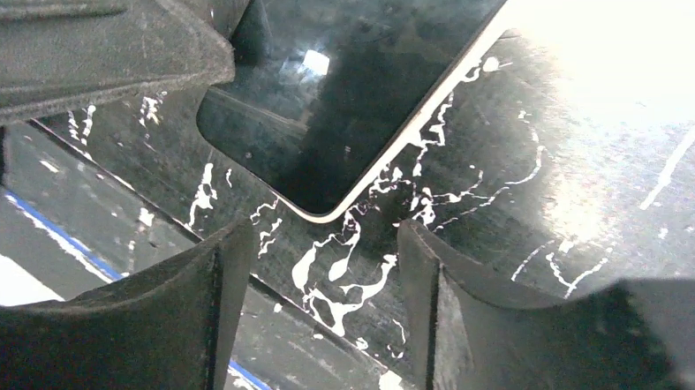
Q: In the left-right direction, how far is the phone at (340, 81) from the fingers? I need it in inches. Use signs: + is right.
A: 0.3
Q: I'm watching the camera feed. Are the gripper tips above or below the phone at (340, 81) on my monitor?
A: below
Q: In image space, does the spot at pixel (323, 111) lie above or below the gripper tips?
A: above
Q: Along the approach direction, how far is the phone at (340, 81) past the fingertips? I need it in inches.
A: 1.8
